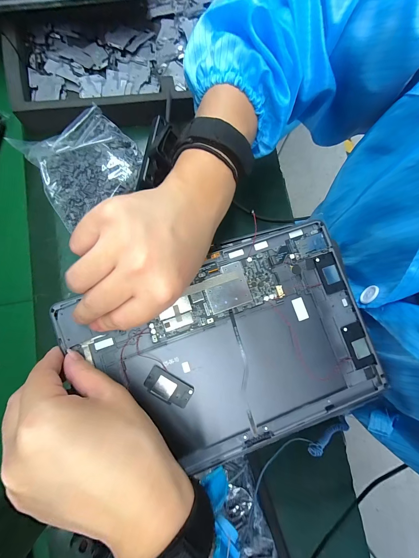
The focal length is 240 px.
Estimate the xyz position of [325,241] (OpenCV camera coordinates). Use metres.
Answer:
(0.111, -0.036, 0.225)

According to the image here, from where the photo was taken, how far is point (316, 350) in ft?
0.711

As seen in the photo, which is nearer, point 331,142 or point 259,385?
point 259,385

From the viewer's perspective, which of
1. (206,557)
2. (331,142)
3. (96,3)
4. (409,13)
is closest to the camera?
(206,557)

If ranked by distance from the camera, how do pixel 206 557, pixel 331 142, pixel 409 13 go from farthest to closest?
pixel 331 142 > pixel 409 13 > pixel 206 557

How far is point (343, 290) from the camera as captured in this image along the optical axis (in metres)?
0.221

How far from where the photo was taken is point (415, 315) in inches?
6.81

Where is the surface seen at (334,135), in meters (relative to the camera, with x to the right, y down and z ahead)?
(0.142, -0.163, 0.268)

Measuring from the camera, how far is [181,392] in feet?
0.649

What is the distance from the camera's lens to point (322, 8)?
18.6 centimetres

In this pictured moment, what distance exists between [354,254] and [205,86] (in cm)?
21.0

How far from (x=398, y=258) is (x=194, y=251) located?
17.3cm

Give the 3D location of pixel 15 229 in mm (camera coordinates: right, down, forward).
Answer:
(-275, -71, 334)

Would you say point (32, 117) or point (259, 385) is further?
point (32, 117)

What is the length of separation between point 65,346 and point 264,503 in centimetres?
30.5

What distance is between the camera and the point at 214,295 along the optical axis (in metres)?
0.210

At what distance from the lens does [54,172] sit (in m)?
0.339

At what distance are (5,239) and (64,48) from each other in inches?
11.82

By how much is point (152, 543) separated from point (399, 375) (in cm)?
21.3

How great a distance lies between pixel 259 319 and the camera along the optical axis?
0.705 feet

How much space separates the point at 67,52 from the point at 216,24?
0.301 metres

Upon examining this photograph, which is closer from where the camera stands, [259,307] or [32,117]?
[259,307]

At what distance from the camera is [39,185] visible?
1.106 feet
